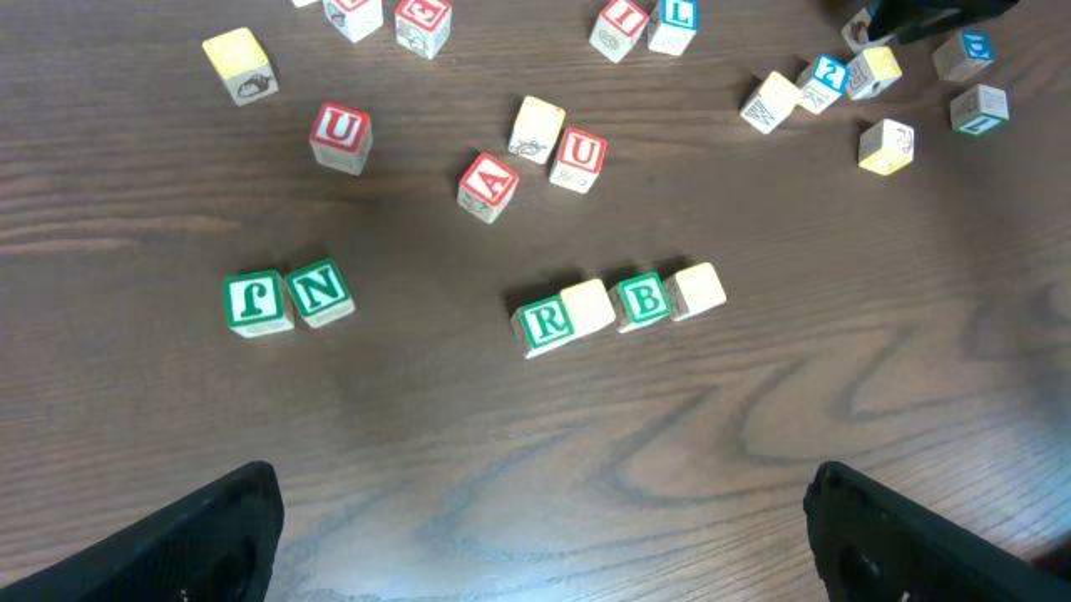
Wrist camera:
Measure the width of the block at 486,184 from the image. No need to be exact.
Maybe 34 mm.
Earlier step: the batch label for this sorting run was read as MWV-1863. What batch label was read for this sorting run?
The batch label was read as MWV-1863.
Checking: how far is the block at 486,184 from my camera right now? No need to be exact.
I'd say 355 mm.
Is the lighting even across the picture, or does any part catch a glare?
It is not quite even, as there is a pale glare on the surface towards the bottom of the picture.
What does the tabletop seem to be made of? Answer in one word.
Wood
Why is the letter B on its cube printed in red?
The letter B is actually on a green face, not a red one.
